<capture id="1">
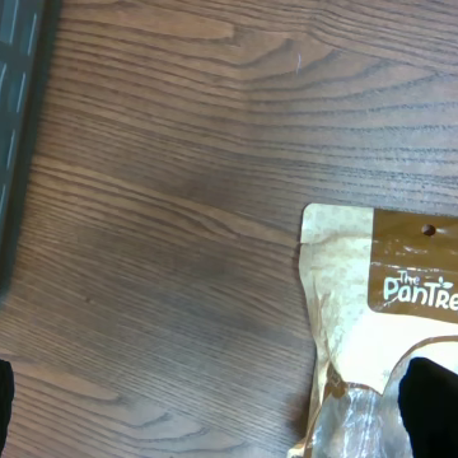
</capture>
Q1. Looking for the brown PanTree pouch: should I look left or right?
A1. right

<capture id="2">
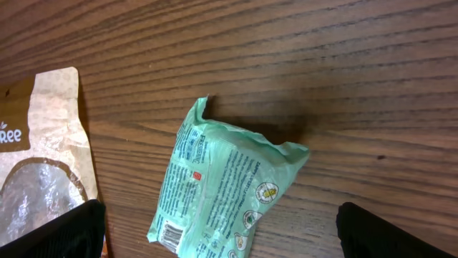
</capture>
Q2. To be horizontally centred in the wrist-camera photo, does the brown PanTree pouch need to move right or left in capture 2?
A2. right

